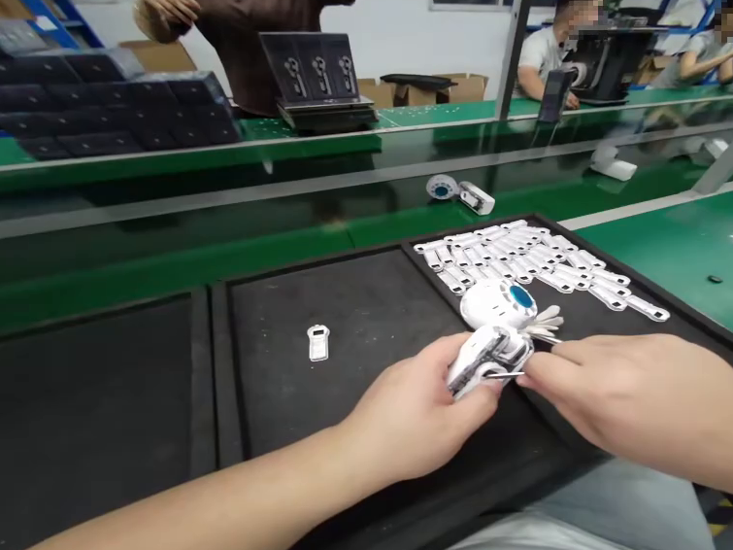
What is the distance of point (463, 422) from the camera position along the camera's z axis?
17.1 cm

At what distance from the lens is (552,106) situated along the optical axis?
101.4cm

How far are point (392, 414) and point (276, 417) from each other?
18.2 cm

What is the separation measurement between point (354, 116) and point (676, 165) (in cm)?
105.7

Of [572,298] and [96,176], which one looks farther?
[96,176]

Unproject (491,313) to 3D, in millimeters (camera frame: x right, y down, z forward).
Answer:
(97, 39, 220)

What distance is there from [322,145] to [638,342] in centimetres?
117.7

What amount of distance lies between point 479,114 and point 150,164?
1.140m

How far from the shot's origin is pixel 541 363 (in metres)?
0.155

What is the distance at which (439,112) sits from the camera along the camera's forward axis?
1.213 meters

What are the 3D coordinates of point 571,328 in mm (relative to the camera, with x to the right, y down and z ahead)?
(260, 91, 335)

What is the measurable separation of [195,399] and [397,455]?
24.6cm

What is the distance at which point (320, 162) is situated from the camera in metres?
1.286

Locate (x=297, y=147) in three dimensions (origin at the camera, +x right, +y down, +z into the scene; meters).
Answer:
(-0.212, -0.560, 1.115)

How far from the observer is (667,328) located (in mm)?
302

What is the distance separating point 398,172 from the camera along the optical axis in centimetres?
121.3

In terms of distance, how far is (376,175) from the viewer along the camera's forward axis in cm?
123.0

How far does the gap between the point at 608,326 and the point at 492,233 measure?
0.875ft

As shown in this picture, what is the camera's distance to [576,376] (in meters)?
0.134
